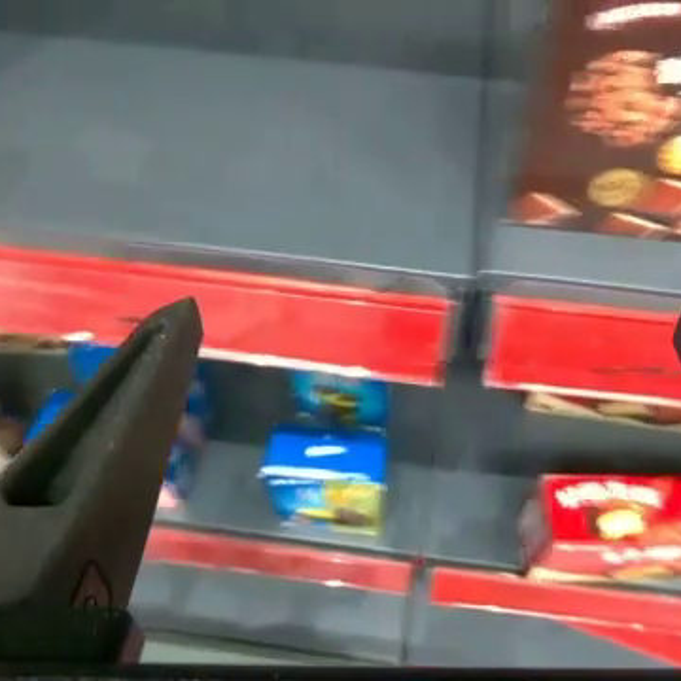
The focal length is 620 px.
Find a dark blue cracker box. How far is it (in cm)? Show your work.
Location: (322, 470)
Opposite edges: (259, 474), (384, 483)
Size in the image = sqrt((384 - 259)^2 + (483 - 474)^2) = 125 px
True size: about 9.7 cm
Depth = focal length * true size / size in the image = 620 * 9.7 / 125 = 48.1 cm
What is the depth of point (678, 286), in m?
0.234
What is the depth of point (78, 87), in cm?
29.8
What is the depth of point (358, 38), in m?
0.326
